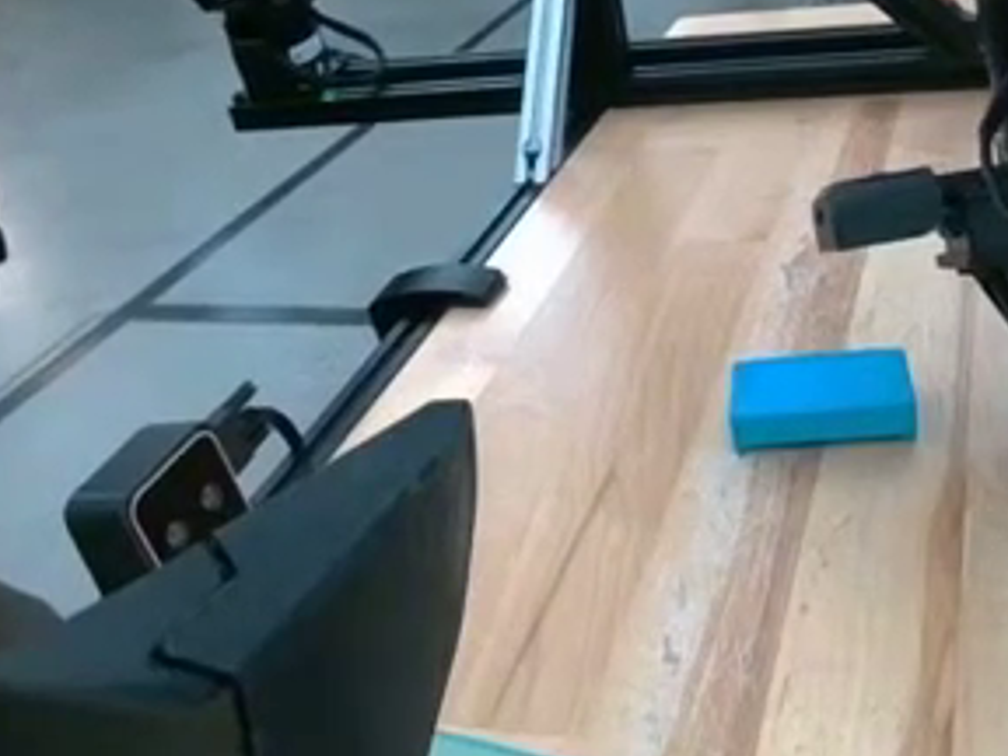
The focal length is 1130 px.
Q1. What's the span of the blue block seen at x=810, y=400 along its longest direction?
A1. 6 centimeters

Q2. What distance is the blue block seen at x=810, y=400 from the camera at?
A2. 38 centimeters

